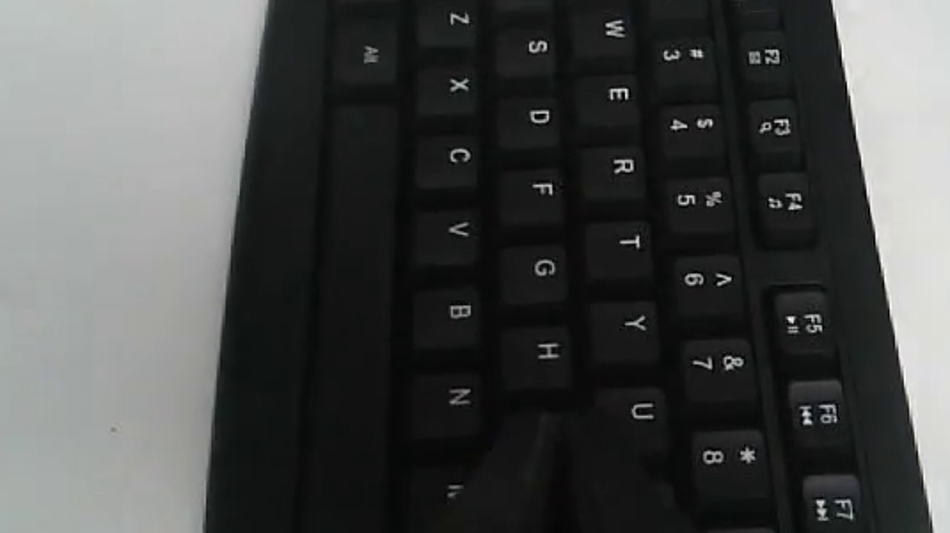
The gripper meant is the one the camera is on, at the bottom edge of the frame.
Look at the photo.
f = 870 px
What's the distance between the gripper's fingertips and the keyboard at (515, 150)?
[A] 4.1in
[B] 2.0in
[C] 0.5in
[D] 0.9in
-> [A]
